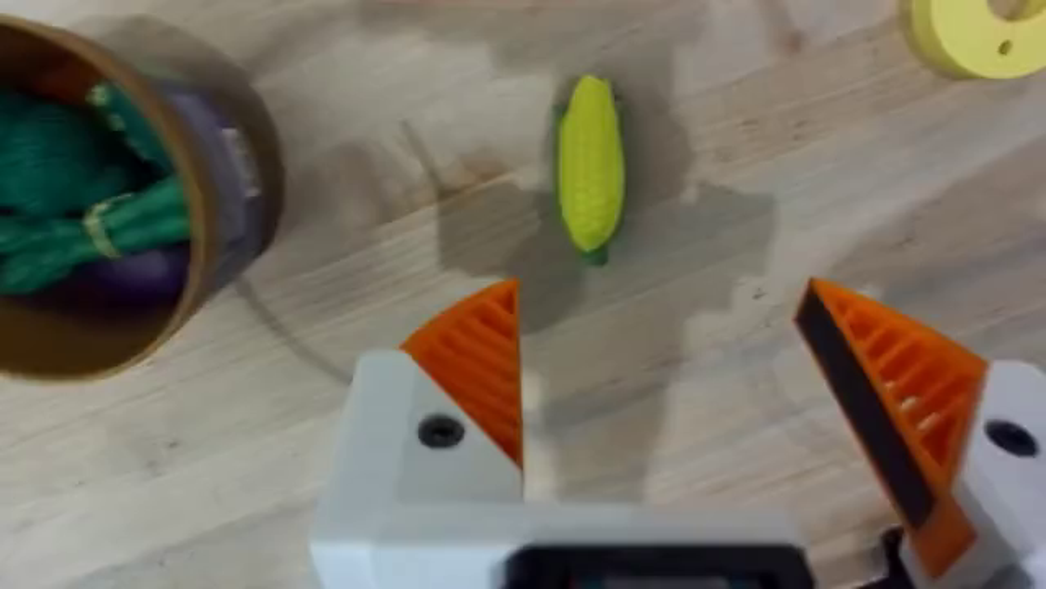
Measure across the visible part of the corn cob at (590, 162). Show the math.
Physical span: about 9.5 cm
Endpoints: (590, 76), (590, 262)
Apparent span = 262 - 76 = 186 px
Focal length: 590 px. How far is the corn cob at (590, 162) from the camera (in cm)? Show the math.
Depth = focal length * physical span / apparent span = 590 * 9.5 / 186 = 30.1 cm
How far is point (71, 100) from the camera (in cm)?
28.5
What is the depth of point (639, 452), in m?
0.365
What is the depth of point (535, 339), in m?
0.347
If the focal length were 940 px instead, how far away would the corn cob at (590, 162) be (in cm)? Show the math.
Depth = focal length * physical span / apparent span = 940 * 9.5 / 186 = 48.0 cm
